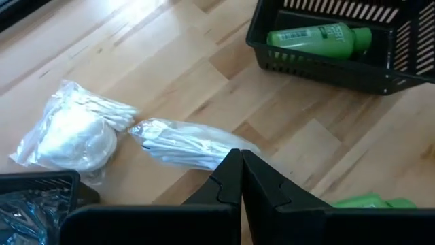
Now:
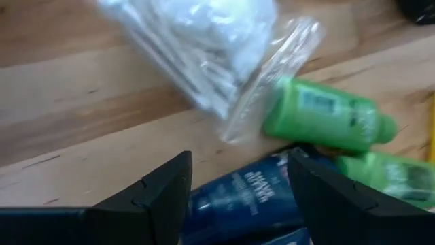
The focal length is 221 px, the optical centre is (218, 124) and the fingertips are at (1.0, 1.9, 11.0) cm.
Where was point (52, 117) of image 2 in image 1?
out of view
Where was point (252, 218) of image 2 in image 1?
out of view
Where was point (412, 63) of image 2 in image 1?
[408, 122]
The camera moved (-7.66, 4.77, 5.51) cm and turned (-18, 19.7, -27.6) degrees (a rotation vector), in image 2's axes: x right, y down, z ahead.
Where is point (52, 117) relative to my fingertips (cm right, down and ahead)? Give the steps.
In image 1: out of view, so can't triangulate
Depth by eye ≈ 10.7 cm
Right of the camera ≈ -8.2 cm
Down from the camera ≈ -0.3 cm
From the fingertips = (right, down, depth) - fingertips = (-8.2, -0.3, 10.7) - (1.0, 1.9, 11.0) = (-9.2, -2.2, -0.3) cm
If I closed now, would that point be between the fingertips? no
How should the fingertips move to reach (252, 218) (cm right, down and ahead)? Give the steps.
In image 1: out of view, so can't triangulate
Depth by eye ≈ 11.3 cm
Right of the camera = (x - centre x) · depth / focal length = (252 - 218) · 11.3 / 221 = 1.7 cm
Down from the camera = (y - centre y) · depth / focal length = (218 - 124) · 11.3 / 221 = 4.8 cm
From the fingertips = (right, down, depth) - fingertips = (1.7, 4.8, 11.3) - (1.0, 1.9, 11.0) = (0.7, 2.9, 0.3) cm
If I closed now, would that point be between the fingertips? no
